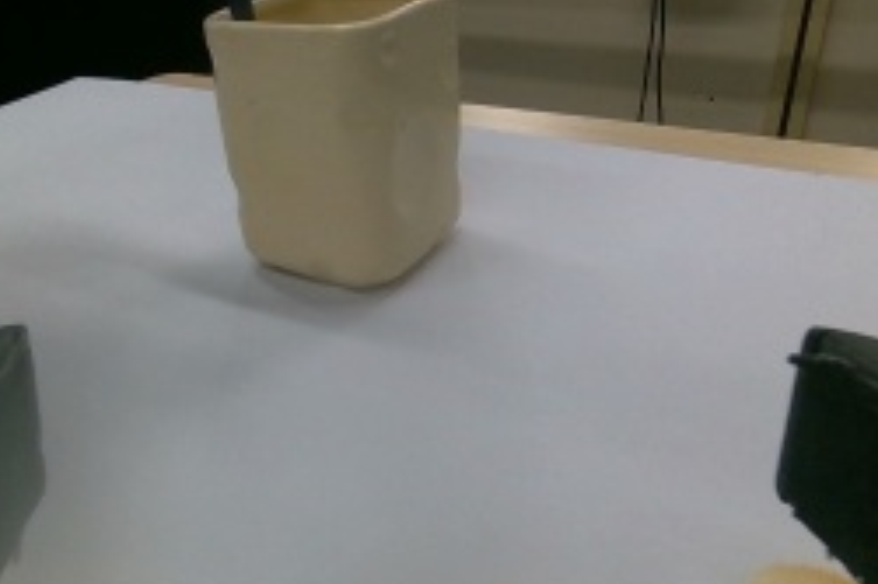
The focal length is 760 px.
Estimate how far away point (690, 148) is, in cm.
46.3
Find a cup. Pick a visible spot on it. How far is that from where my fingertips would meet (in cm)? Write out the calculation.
Where the fingertips would meet: at (398, 343), depth ~ 11.2 cm
Cup: at (341, 127), depth ~ 27.5 cm
Forward = object depth - fingertip depth = 27.5 - 11.2 = 16.3 cm
Right of the fingertips ~ -0.8 cm
Down from the fingertips ~ -6.9 cm
Total distance = sqrt(forward**2 + right**2 + down**2) = sqrt(16.3**2 + (-0.8)**2 + (-6.9)**2) = 17.7 cm
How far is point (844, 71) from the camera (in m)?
1.276
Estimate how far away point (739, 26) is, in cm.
131.9
